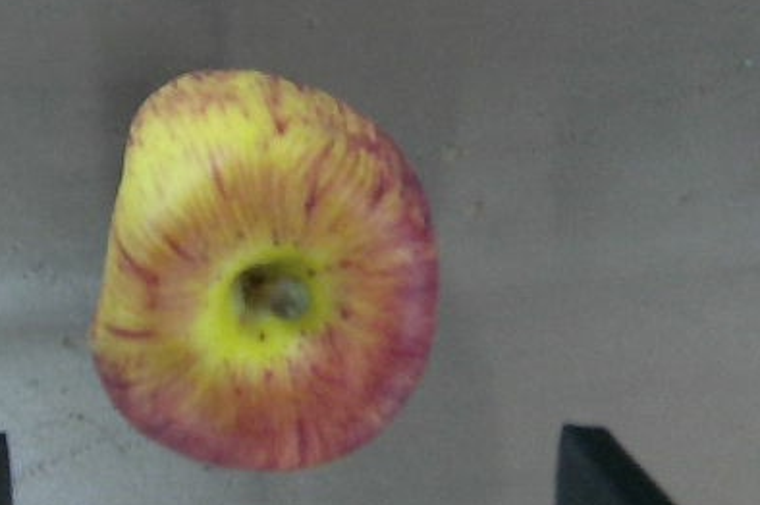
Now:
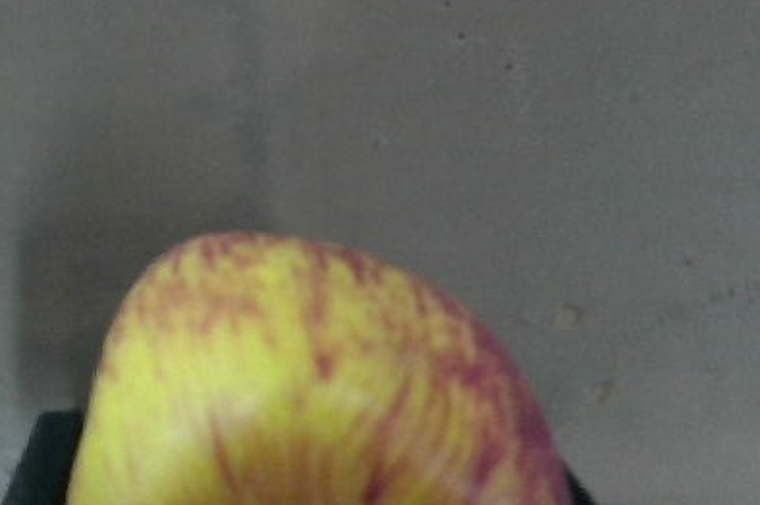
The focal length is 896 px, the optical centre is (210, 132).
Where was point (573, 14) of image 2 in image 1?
out of view
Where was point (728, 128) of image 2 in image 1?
[572, 13]
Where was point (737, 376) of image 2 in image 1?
[575, 198]
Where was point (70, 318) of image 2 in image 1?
[80, 153]
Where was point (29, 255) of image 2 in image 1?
[49, 105]
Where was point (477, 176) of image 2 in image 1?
[385, 47]
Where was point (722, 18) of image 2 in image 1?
out of view
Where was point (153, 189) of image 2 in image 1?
[142, 56]
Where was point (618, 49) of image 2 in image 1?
out of view
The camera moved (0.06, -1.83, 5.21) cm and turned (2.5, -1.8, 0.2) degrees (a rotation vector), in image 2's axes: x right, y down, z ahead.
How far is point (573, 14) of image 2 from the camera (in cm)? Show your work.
Same point in image 1: out of view, so can't triangulate
Estimated depth ≈ 15.6 cm
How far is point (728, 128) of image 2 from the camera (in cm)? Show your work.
Same point in image 1: (572, 13)
Lens distortion: small
With the camera's turn undone = (572, 13) rotated by (-2.5, 1.8, -0.2) degrees = (603, 50)
Shift in x = 603 − 728 = -125 px
Pixels from centre = 603 − 210 = 393 px
Depth = (focal length × move right − pixels from centre × move ahead) ÷ shift = (896 × 0.06 − 393 × 5.21) ÷ (-125) = (53.76 − 2047.53) ÷ (-125) = -1993.77 ÷ (-125) = 16.0 cm
